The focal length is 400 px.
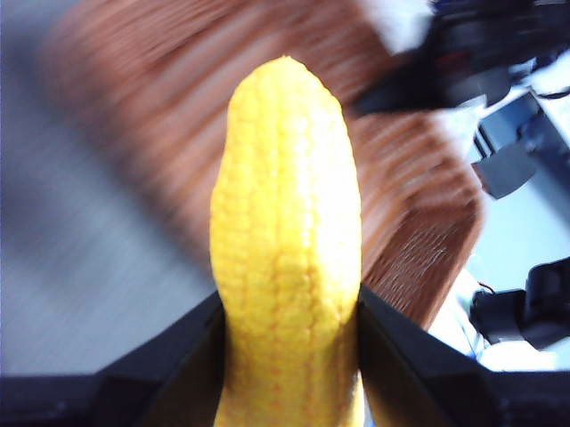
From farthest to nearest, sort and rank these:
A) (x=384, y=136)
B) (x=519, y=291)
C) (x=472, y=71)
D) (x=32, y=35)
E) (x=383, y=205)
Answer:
(x=519, y=291) > (x=383, y=205) > (x=384, y=136) > (x=32, y=35) > (x=472, y=71)

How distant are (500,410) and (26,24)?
383 millimetres

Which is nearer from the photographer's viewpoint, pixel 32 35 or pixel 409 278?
pixel 32 35

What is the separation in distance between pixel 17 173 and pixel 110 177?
6.2 centimetres

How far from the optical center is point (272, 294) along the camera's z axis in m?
0.092

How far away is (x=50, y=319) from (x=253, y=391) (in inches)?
9.68

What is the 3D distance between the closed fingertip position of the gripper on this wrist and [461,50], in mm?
170

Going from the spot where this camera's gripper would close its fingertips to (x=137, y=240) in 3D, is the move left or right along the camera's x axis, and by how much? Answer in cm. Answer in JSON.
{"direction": "left", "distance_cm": 12.4}

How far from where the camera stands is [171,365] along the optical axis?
7.3 centimetres

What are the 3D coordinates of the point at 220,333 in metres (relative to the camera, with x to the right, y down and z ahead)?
(-0.017, 0.028, 0.095)

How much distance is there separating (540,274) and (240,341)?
48.2cm

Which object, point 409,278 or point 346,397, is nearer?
point 346,397

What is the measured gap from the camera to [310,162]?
0.096 metres

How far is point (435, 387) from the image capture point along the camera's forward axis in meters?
0.069

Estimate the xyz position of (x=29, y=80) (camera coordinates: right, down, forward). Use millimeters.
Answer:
(-197, -101, 306)

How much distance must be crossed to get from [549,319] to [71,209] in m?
0.495

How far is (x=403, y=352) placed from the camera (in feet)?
0.259

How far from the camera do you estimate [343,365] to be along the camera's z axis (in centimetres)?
9.9

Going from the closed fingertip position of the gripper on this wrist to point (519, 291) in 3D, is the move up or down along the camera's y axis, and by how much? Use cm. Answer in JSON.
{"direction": "down", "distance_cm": 6.9}

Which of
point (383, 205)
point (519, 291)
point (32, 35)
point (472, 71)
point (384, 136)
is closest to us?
point (472, 71)

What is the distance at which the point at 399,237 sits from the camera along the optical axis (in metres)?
0.416

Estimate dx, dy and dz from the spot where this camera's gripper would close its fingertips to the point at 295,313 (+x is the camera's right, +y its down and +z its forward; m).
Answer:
(0.001, -0.004, -0.040)

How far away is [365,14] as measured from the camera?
1.102ft

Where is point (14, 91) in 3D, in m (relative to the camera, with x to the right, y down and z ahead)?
(-0.205, -0.091, 0.299)

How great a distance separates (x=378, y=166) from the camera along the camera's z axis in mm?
397

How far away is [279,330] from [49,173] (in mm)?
281

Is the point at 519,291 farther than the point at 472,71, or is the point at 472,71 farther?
the point at 519,291
